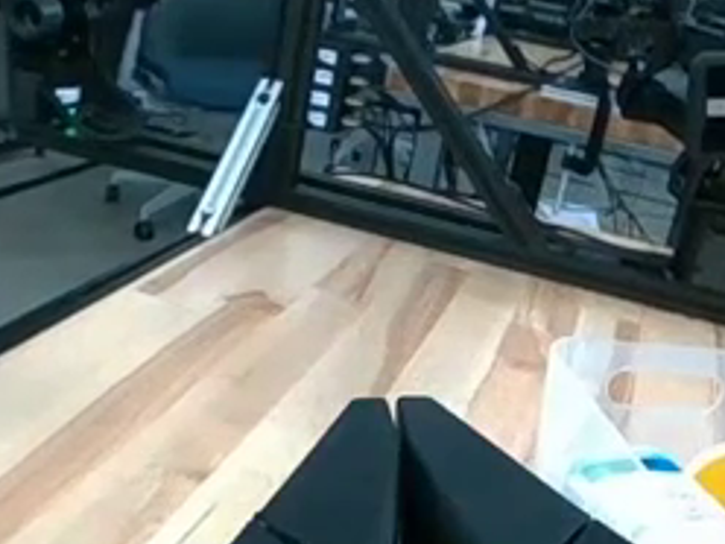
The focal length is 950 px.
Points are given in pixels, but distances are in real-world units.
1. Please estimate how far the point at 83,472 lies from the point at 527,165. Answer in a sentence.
I'd say 1.514 m.
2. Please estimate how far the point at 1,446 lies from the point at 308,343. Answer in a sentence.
I'd say 0.206 m.
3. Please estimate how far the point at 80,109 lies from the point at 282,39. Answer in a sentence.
I'd say 0.228 m.
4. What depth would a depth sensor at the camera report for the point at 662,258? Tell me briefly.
About 0.770 m.
